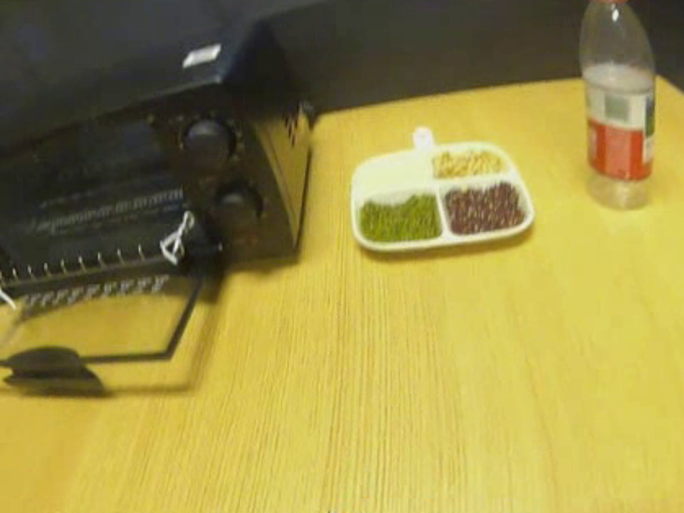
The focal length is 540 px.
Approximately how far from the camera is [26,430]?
0.354 meters

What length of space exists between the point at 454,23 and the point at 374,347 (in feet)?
1.469

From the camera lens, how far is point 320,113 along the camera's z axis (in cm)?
69.9

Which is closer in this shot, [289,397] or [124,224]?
[289,397]

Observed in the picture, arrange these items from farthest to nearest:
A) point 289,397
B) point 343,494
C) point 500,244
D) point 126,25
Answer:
1. point 126,25
2. point 500,244
3. point 289,397
4. point 343,494

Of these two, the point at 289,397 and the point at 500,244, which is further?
the point at 500,244

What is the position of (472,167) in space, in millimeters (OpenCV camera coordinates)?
(133, -99, 500)

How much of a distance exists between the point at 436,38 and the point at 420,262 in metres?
0.338

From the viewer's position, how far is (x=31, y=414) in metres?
0.370

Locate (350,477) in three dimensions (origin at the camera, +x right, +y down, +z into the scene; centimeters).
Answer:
(1.1, 14.3, 27.9)

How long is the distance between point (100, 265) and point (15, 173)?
127mm

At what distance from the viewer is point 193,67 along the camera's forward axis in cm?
39.9

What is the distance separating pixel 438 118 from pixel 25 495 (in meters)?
0.620

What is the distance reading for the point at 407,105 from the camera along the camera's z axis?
0.670 meters

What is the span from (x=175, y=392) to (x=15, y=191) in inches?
11.17

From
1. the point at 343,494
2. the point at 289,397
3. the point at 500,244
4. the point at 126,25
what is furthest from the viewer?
the point at 126,25

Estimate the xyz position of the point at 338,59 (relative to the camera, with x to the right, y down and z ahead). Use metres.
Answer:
(0.011, -0.271, 0.601)

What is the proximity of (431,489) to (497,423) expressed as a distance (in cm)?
6.0

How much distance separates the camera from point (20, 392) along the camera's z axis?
1.304 feet

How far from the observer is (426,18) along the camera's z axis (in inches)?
21.88

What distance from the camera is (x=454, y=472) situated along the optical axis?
0.882ft

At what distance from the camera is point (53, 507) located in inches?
11.16

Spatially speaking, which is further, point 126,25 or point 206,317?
point 126,25
